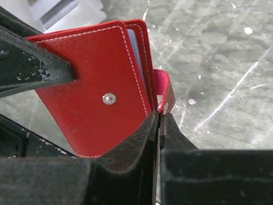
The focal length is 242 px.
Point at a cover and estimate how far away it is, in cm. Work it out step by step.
Position in the image: (93, 109)
Opposite edges: (45, 105), (151, 57)
Apparent size = sqrt((151 - 45)^2 + (105 - 57)^2) = 116 px
True size ≈ 7.9 cm
Depth = focal length * true size / apparent size = 242 * 7.9 / 116 = 16.5 cm
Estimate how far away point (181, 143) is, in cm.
9.3
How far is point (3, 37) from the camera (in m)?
0.13
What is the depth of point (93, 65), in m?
0.15
